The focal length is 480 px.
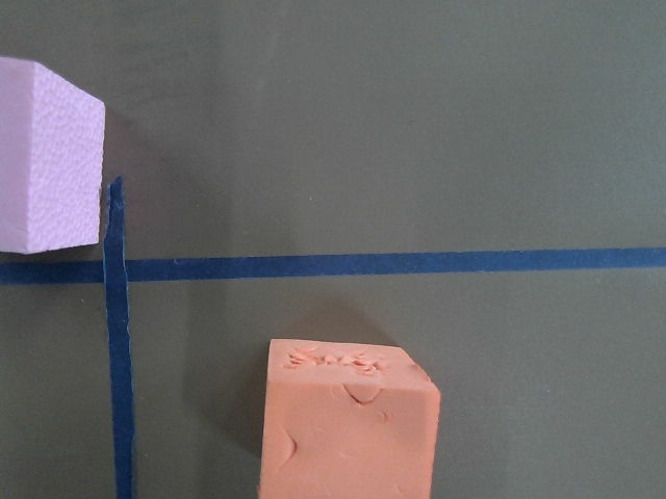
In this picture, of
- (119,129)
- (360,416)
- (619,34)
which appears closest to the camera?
(360,416)

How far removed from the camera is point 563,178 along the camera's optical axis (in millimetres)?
231

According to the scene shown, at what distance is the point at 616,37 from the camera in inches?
8.97

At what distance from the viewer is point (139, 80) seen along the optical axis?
0.206 metres

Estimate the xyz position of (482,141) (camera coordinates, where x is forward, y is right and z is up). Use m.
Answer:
(0.226, 0.070, 0.051)

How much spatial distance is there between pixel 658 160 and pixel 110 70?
0.258 m

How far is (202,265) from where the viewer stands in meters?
0.216

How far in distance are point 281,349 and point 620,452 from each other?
0.184 metres

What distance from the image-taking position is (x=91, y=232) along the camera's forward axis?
0.199 metres

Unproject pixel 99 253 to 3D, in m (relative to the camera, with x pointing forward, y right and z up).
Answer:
(0.210, -0.102, -0.001)

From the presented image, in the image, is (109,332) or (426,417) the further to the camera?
(109,332)

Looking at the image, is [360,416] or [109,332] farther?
[109,332]

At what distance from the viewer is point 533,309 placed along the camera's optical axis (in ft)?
0.772

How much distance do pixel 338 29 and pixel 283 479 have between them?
18.4 centimetres

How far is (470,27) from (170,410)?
0.221 m

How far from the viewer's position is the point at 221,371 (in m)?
0.220

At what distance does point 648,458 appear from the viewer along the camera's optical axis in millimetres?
248

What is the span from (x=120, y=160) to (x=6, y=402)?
118mm

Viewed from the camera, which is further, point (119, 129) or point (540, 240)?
point (540, 240)

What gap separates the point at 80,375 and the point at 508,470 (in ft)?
0.682

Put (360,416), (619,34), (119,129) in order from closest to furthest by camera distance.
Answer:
(360,416) < (119,129) < (619,34)

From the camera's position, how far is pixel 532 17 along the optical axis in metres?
0.223

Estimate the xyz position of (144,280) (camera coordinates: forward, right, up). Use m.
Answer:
(0.213, -0.083, -0.013)
